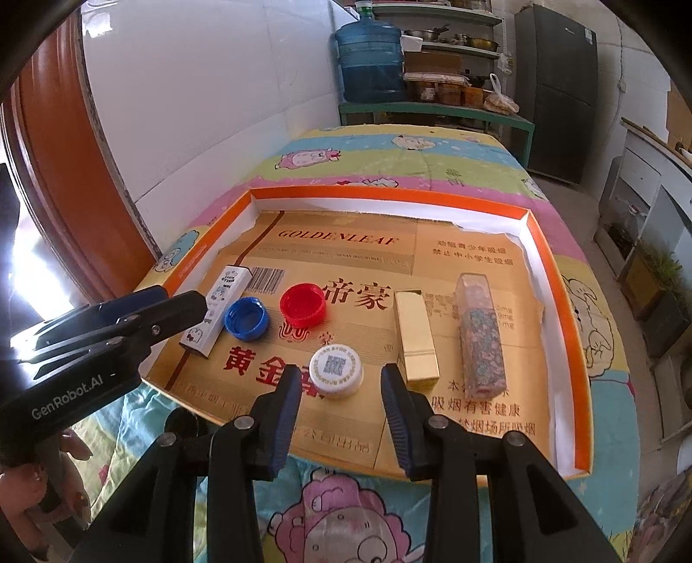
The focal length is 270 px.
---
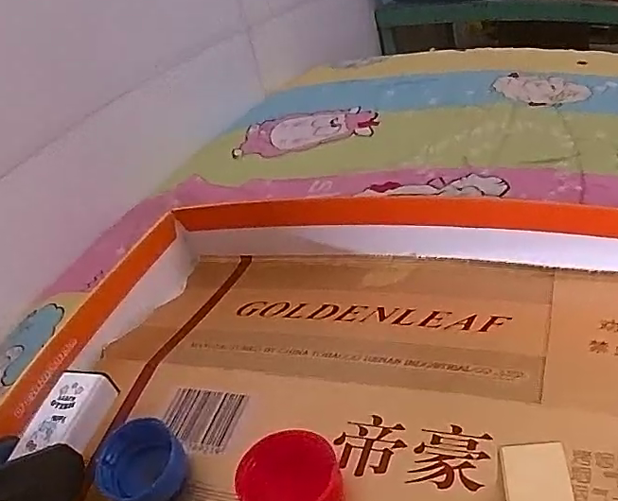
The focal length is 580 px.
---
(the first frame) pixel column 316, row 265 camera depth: 20.7 cm
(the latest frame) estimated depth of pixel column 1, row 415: 19.1 cm
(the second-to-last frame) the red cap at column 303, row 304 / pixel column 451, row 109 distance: 103.0 cm
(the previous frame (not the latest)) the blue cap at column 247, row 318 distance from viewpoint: 17.8 cm
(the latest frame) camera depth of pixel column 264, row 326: 23.5 cm
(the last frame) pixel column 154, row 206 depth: 40.1 cm
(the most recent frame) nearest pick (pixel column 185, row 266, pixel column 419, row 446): Pixel column 419, row 446
